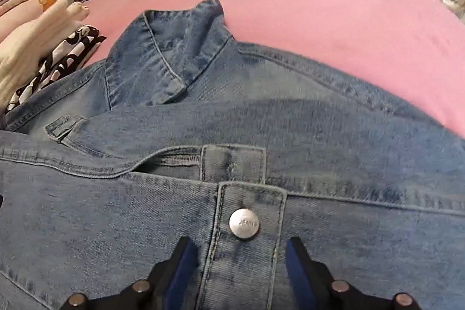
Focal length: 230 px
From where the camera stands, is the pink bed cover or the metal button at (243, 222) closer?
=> the metal button
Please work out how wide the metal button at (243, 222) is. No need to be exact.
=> 16 millimetres
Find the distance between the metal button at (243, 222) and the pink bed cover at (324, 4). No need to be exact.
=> 314 millimetres
